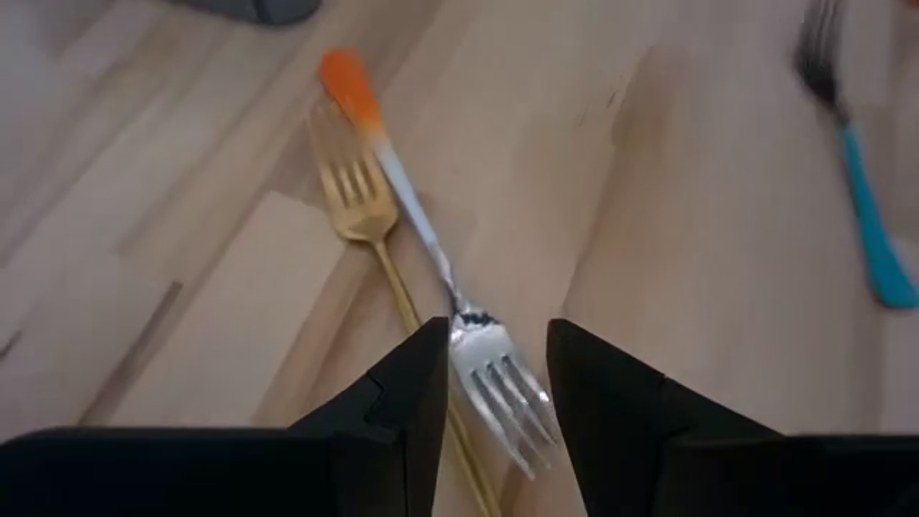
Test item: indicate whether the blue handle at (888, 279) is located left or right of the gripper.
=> Right, no doubt.
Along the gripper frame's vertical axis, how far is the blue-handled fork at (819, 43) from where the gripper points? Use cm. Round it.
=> The TCP, moving up or down in the gripper frame to center on the blue-handled fork at (819, 43), needs to go 8cm up.
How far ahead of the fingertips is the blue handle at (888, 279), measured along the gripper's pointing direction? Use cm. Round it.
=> Looks like 10cm.
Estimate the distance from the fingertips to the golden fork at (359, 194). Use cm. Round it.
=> Around 12cm to the golden fork at (359, 194).
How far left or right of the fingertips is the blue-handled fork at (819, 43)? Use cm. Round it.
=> 19cm right to line up with the blue-handled fork at (819, 43).
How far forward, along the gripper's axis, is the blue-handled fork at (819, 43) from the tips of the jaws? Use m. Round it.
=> 0.19m or so.
